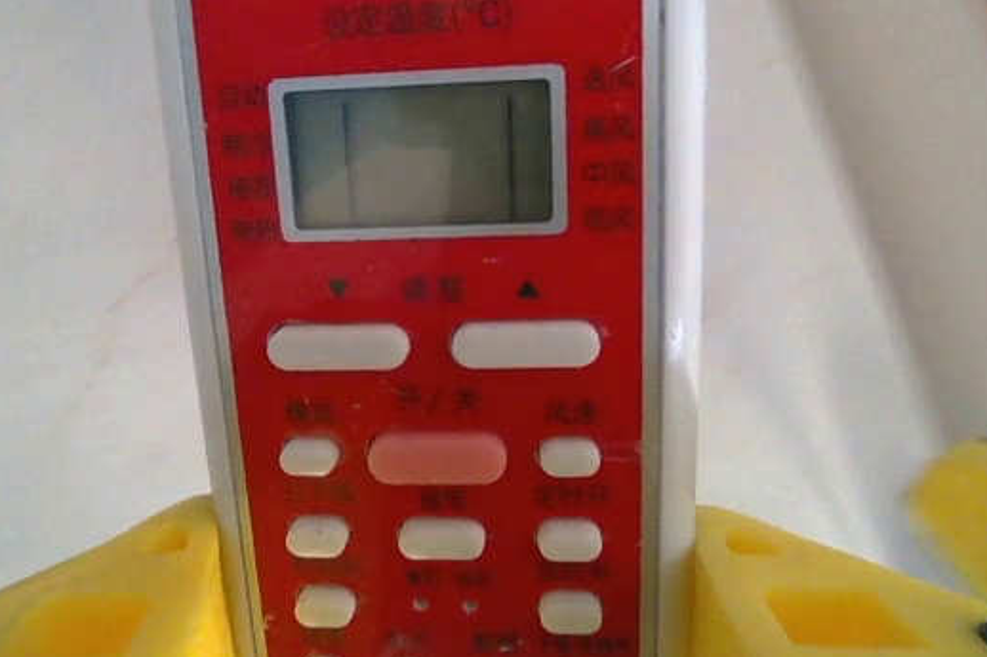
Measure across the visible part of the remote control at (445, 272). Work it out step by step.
Real size ≈ 5.3 cm
Edge pixels: (185, 272), (700, 272)
Apparent size = 700 - 185 = 515 px
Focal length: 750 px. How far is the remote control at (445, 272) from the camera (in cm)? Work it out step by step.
Distance from the camera = focal length · real size / apparent size = 750 · 5.3 / 515 = 7.7 cm
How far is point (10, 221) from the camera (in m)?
0.255
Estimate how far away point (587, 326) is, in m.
0.074
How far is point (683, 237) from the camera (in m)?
0.073
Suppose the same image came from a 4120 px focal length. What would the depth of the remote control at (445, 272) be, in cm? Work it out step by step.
Distance from the camera = focal length · real size / apparent size = 4120 · 5.3 / 515 = 42.4 cm
